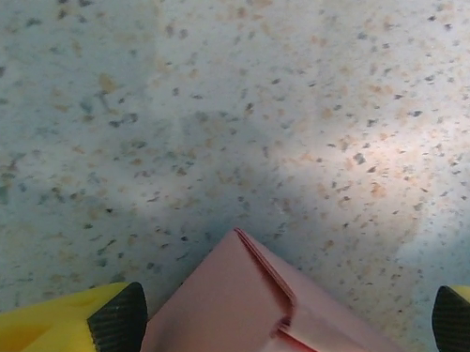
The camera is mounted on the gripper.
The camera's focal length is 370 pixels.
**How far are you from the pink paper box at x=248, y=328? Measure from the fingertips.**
about 0.8 inches

